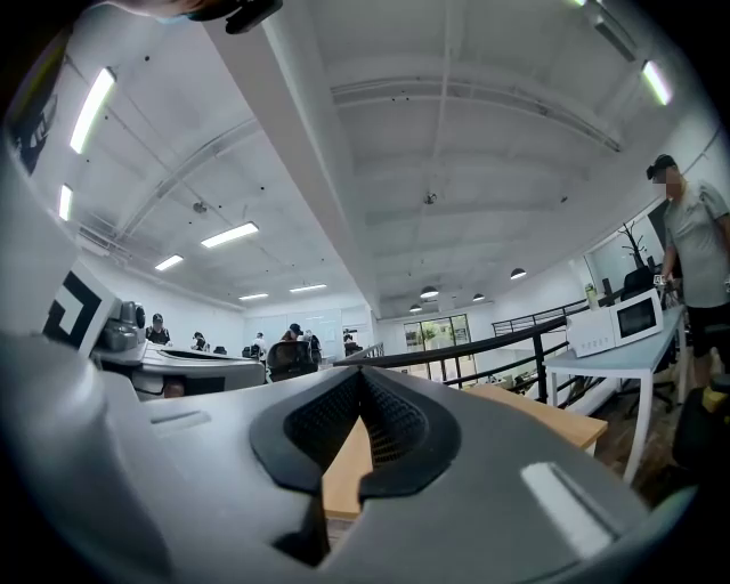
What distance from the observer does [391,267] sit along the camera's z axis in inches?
235.38

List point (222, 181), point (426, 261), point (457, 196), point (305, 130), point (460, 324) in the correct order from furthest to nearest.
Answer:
1. point (460, 324)
2. point (426, 261)
3. point (457, 196)
4. point (222, 181)
5. point (305, 130)

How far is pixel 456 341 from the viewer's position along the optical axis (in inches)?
246.04

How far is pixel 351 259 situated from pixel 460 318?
6.123 metres

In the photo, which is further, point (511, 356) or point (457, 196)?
point (511, 356)

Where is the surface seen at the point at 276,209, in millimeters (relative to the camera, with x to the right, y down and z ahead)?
(-1800, -1581, 3092)

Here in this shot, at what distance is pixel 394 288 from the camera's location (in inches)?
287.48

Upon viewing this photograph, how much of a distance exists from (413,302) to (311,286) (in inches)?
166.43

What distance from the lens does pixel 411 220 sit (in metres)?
3.875

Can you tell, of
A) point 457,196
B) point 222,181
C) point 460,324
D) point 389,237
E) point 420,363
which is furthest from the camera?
point 460,324

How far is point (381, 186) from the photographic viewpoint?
9.531 ft

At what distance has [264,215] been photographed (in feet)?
10.345

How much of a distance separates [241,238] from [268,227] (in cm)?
90.8

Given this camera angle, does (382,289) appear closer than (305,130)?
No

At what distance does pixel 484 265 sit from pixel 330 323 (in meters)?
6.442

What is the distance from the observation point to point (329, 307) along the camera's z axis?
19.955ft

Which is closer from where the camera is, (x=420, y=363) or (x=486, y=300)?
(x=420, y=363)

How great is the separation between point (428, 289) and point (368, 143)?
12.210 ft

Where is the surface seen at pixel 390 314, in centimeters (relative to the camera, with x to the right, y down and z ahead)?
(106.5, 114.3, 725.5)

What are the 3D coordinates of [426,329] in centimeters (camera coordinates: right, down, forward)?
(244.2, 168.6, 667.0)

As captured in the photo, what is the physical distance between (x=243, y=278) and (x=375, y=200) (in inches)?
216.90

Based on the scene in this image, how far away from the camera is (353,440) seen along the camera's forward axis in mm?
677

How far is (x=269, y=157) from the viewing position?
2.064m
